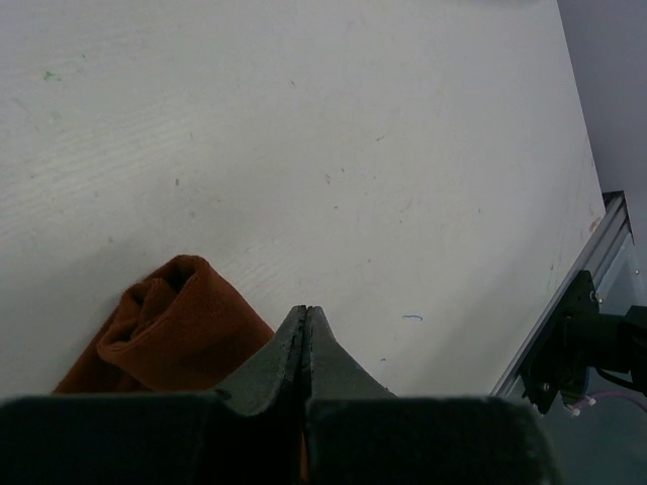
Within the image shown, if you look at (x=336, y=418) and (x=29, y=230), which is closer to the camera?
(x=336, y=418)

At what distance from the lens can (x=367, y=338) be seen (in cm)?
28.9

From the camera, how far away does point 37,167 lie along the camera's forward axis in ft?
0.561

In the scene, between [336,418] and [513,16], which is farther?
[513,16]

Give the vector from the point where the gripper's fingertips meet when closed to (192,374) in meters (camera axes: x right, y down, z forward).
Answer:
(-0.060, 0.039, 0.046)

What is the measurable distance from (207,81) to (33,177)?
0.326 ft

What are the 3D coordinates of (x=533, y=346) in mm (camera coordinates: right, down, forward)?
(224, 110, 430)

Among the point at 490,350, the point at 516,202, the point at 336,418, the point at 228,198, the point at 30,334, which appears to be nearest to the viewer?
the point at 336,418

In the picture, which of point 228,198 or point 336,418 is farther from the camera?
point 228,198

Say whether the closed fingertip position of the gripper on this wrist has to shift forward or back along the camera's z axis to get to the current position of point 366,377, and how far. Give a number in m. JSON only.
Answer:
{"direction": "back", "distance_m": 0.066}

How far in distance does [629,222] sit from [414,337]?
1.754ft

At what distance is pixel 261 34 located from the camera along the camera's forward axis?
0.239 metres

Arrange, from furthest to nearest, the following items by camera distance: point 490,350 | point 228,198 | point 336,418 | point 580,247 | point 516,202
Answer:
point 580,247
point 516,202
point 490,350
point 228,198
point 336,418

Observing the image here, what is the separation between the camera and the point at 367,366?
0.288 m

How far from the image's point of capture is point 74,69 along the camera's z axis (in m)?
0.180

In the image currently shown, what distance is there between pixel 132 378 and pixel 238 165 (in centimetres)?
12.6

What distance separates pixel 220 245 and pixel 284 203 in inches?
1.94

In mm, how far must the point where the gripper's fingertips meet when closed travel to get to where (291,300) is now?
103

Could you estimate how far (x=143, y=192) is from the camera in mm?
197

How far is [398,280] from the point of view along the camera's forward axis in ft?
1.017

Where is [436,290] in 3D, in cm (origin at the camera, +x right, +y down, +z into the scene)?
(9.1, 3.8, 33.9)

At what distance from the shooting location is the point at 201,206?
0.707ft

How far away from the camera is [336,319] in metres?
0.271

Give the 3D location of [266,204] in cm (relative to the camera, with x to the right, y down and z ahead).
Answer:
(-3.9, -2.5, 24.0)

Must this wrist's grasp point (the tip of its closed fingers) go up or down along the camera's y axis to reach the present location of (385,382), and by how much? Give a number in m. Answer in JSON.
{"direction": "down", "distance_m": 0.080}

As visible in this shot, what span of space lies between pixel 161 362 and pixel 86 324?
39 millimetres

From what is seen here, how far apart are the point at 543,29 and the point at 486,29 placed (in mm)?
136
